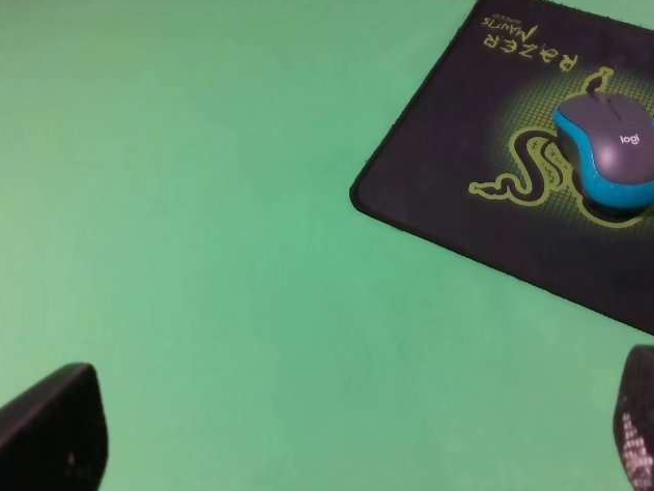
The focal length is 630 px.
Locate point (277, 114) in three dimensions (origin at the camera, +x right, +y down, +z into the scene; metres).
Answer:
(-0.038, -0.100, 0.482)

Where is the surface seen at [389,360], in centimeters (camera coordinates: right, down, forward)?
(3.7, 6.8, 37.0)

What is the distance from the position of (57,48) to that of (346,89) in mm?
255

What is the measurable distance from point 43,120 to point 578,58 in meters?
0.42

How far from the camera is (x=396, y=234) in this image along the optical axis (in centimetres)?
41.6

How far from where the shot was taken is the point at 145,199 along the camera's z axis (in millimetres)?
450

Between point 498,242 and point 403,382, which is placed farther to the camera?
point 498,242

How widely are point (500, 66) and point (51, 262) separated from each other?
35.6 cm

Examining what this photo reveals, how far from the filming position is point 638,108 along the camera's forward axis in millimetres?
409

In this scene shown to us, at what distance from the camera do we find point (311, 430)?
0.35m

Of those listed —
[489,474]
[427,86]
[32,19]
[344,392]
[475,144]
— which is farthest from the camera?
[32,19]

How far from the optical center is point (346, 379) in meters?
0.37

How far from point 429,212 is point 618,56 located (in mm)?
202

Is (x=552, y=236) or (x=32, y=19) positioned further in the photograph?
(x=32, y=19)

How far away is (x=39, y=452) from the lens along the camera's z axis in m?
0.10

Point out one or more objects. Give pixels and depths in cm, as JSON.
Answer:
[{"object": "mouse", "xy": [613, 150], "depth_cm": 38.8}]

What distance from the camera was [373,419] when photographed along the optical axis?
1.160 ft

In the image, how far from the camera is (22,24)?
56.5 centimetres
